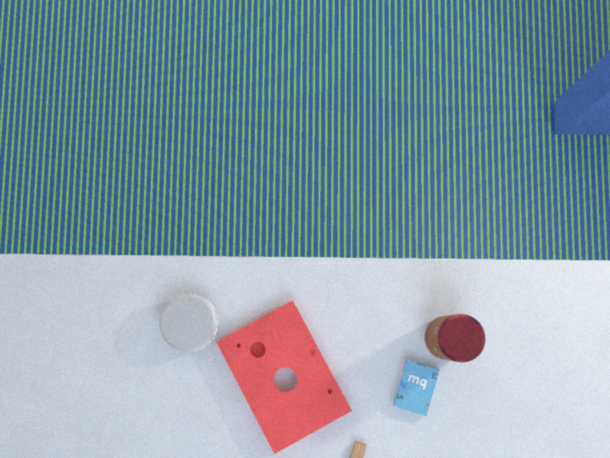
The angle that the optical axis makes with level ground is 82 degrees.
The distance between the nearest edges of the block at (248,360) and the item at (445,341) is 0.145 meters.
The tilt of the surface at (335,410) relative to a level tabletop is 0 degrees.
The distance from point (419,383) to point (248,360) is 0.257 meters.
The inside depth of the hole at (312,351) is 0.004 meters.
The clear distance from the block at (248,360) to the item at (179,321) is 0.007 meters.
